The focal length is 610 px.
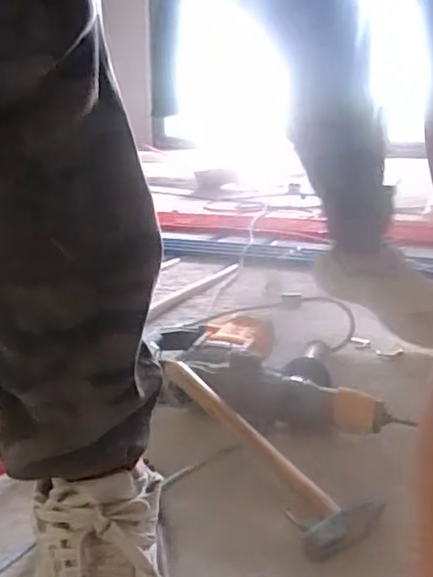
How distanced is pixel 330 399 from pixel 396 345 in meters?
0.318

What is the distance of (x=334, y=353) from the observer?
1.062 meters

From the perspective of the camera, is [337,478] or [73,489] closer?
[73,489]

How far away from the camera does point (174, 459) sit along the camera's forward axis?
747mm

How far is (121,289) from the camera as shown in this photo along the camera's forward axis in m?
0.397

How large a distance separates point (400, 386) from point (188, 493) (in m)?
0.474

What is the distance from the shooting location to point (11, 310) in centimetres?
36.0

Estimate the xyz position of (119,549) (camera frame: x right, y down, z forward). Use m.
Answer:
(-0.070, 0.190, 0.440)

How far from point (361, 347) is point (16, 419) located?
2.390ft

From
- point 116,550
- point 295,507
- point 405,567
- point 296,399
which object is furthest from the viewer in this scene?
point 296,399

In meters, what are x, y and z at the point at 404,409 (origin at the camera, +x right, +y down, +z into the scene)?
(0.291, 0.189, 0.958)

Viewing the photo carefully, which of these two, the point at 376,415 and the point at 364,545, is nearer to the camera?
the point at 364,545

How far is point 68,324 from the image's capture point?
383mm

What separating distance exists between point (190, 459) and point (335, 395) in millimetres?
200

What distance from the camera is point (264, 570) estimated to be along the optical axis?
1.831 ft

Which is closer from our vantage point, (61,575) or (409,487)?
(61,575)

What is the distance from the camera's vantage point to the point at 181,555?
22.12 inches

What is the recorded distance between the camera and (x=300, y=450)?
768 millimetres

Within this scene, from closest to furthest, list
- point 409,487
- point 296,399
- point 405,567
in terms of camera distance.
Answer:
point 405,567, point 409,487, point 296,399

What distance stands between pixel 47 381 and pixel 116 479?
0.381 feet

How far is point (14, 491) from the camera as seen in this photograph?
664 millimetres

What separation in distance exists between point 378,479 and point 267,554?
202 mm

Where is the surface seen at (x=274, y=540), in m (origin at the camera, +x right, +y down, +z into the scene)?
(0.056, 0.246, 0.597)
